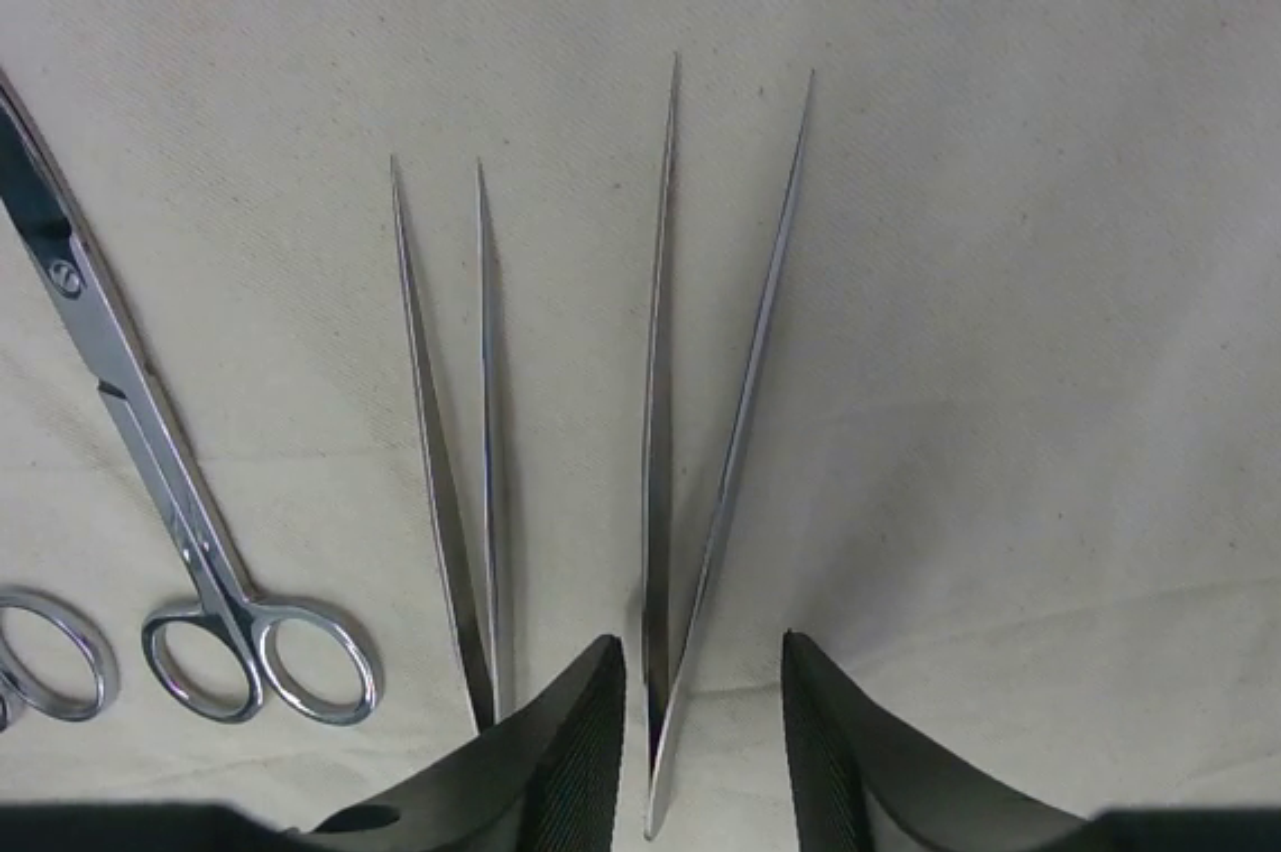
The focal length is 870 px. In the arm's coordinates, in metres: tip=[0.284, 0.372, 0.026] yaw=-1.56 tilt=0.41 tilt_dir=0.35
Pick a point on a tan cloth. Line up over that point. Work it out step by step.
Tan cloth: pixel (1089, 483)
Going straight down, the gripper lands at: (704, 640)
Gap right in the picture ~ 0.058 m
Gap up in the picture ~ 0.033 m
Picture right, in the arm's axes = (cos(yaw), sin(yaw)) = (cos(-1.56), sin(-1.56)) = (0.011, -1.000)
Picture up, in the arm's axes = (-sin(yaw), cos(yaw)) = (1.000, 0.011)
Move = gap right * picture right + gap up * picture up = 0.058 * (0.011, -1.000) + 0.033 * (1.000, 0.011) = (0.034, -0.058) m
Goal = tip + move = (0.284, 0.372) + (0.034, -0.058) = (0.318, 0.314) m
Distance to move = sqrt(0.034**2 + (-0.058)**2) = 0.067 m
Lined up before moving (within 0.02 m)? 0.067 >= 0.02, so no
